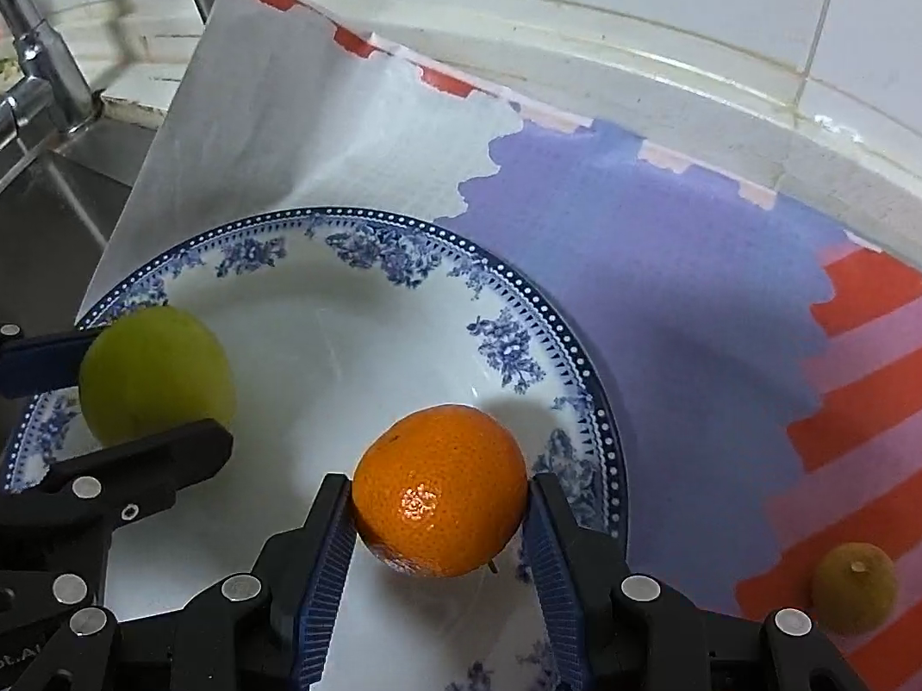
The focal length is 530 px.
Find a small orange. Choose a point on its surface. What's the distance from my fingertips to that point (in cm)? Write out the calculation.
Where the fingertips would meet: pixel (444, 491), depth ~ 12.9 cm
Small orange: pixel (439, 492), depth ~ 10.1 cm
Forward = object depth - fingertip depth = 10.1 - 12.9 = -2.8 cm
Right of the fingertips ~ -0.1 cm
Down from the fingertips ~ -0.8 cm
Straight-line distance = sqrt(forward**2 + right**2 + down**2) = sqrt((-2.8)**2 + (-0.1)**2 + (-0.8)**2) = 2.9 cm
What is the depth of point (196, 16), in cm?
30.3
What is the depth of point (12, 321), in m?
0.244
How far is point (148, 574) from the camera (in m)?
0.142
